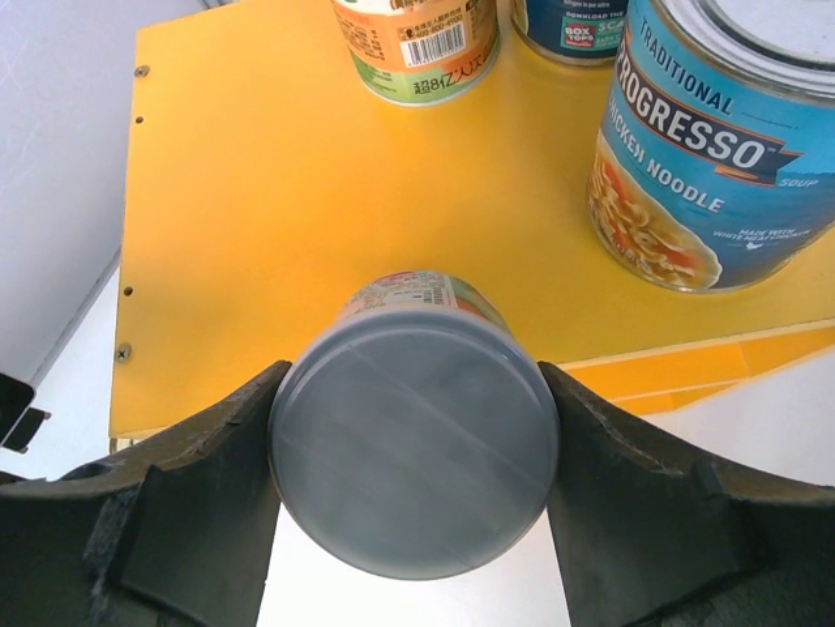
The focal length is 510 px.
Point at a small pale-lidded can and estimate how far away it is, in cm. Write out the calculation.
Location: (415, 434)
Endpoints: (314, 539), (513, 339)
Apparent size = sqrt((513 - 314)^2 + (539 - 339)^2) = 282 px
Actual size ≈ 6.6 cm
Depth = focal length * actual size / apparent size = 510 * 6.6 / 282 = 11.9 cm
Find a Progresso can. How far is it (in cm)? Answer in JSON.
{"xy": [711, 186], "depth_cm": 13.4}
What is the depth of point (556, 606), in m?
0.475
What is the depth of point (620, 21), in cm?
21.1
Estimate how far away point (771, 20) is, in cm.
10.8
